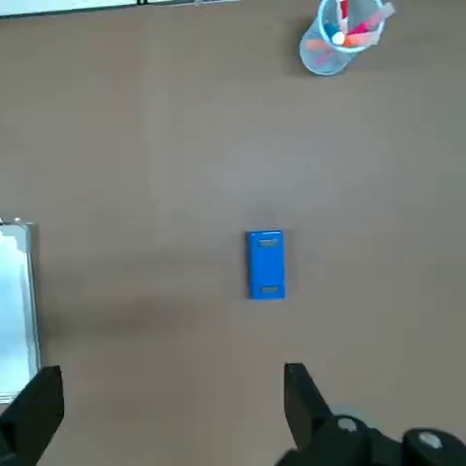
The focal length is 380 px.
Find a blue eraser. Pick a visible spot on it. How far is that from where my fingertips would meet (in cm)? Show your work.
Where the fingertips would meet: pixel (176, 366), depth ~ 15.6 cm
Blue eraser: pixel (266, 243), depth ~ 57.9 cm
Forward = object depth - fingertip depth = 57.9 - 15.6 = 42.3 cm
Right of the fingertips ~ 11.5 cm
Down from the fingertips ~ -4.2 cm
Straight-line distance = sqrt(forward**2 + right**2 + down**2) = sqrt(42.3**2 + 11.5**2 + (-4.2)**2) = 44.0 cm
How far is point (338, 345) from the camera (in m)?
0.620
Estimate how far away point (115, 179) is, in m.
0.604
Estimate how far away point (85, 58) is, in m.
0.591
